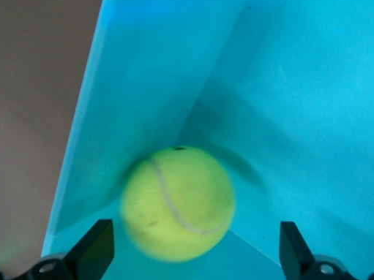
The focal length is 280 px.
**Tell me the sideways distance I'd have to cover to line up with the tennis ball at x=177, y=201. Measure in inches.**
Left 0.4 in

